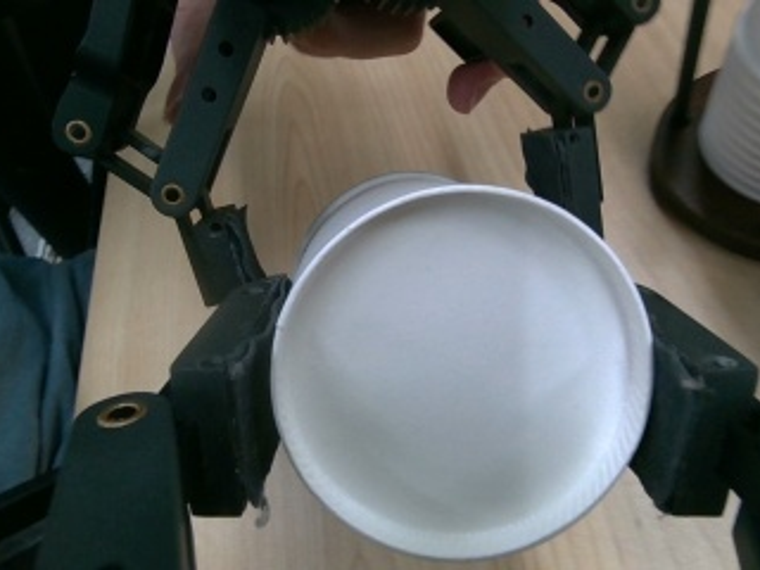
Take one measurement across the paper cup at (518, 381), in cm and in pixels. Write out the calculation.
Actual span ~ 5.7 cm
Endpoints: (274, 337), (650, 406)
Apparent span = sqrt((650 - 274)**2 + (406 - 337)**2) = 382 px
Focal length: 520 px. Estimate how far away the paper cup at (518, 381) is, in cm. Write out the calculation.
Distance from the camera = focal length * actual span / apparent span = 520 * 5.7 / 382 = 7.8 cm
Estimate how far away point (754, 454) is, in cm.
6.5
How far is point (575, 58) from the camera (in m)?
0.121
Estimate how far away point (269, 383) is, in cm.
7.8
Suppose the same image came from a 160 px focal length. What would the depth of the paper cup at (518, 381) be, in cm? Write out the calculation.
Distance from the camera = focal length * actual span / apparent span = 160 * 5.7 / 382 = 2.4 cm
